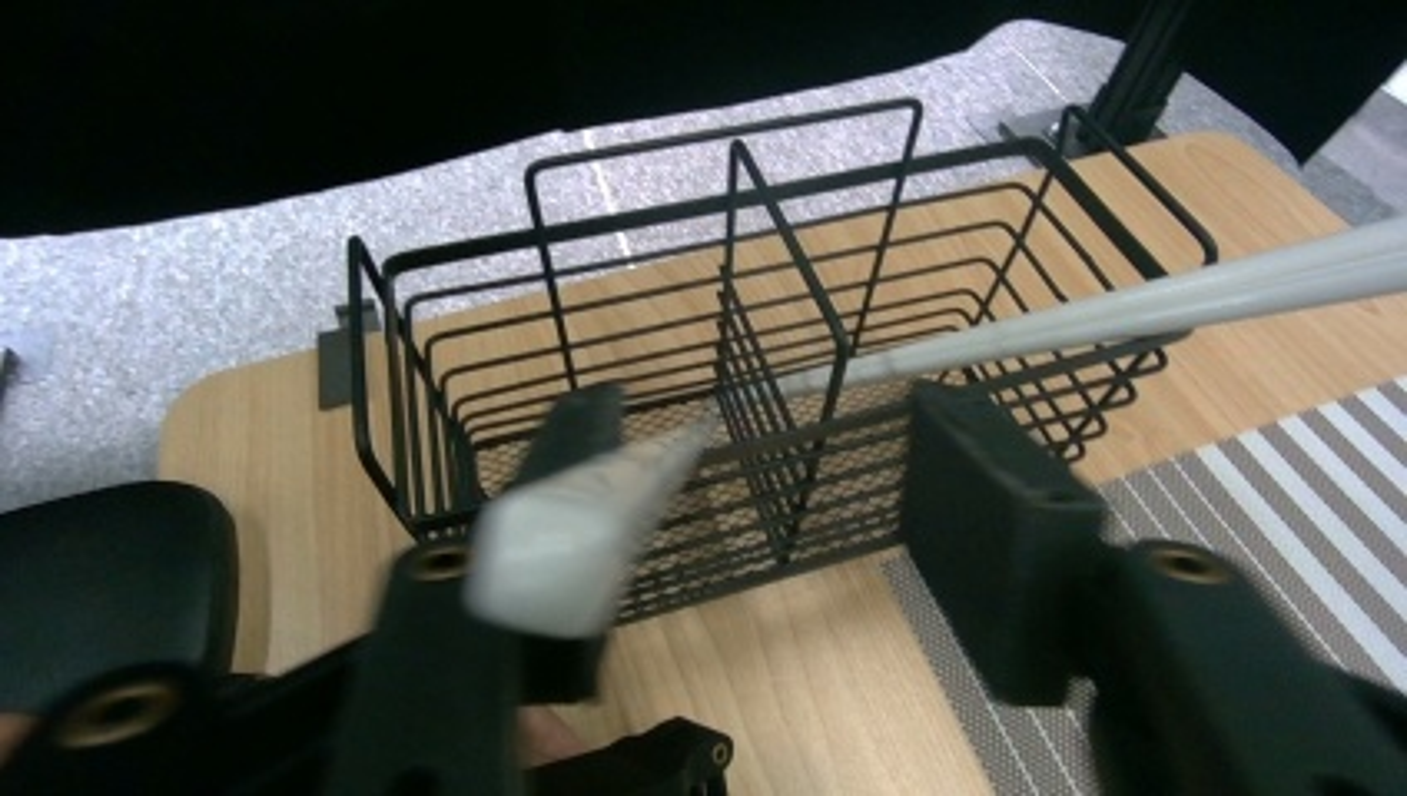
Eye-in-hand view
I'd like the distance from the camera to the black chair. 25.8 centimeters
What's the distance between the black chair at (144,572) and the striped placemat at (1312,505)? 45.1 centimeters
